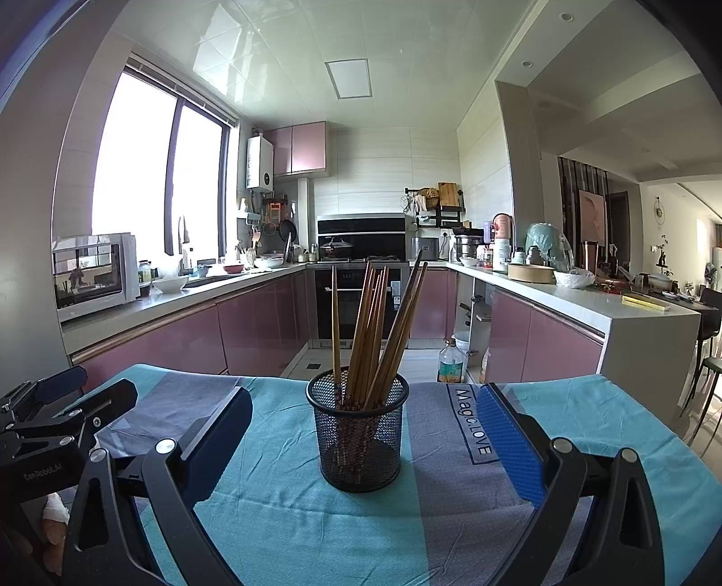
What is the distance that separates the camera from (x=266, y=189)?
7.679 ft

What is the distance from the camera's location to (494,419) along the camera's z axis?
9.2cm

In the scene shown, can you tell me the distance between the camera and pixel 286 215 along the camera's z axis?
2662 millimetres

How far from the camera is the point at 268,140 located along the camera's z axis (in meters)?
2.32

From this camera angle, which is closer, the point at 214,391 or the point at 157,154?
the point at 214,391

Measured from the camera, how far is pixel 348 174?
8.498ft

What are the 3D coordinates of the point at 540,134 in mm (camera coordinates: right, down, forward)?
(1882, -1882, 2025)

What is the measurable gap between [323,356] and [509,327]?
1622 millimetres

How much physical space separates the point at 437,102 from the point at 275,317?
7.232ft

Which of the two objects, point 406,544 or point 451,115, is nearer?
point 406,544

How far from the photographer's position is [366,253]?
2.59 meters

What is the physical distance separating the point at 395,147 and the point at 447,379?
2.28 m

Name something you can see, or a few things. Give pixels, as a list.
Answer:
- mesh cup (359,437)

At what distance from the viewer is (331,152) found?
8.331ft

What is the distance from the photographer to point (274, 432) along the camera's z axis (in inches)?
11.48

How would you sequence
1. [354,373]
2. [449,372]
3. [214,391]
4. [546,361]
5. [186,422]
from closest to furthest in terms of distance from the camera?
[354,373], [186,422], [214,391], [546,361], [449,372]

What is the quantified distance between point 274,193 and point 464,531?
9.851 ft

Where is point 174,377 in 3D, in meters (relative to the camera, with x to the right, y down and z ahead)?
(-0.325, 0.113, 0.390)
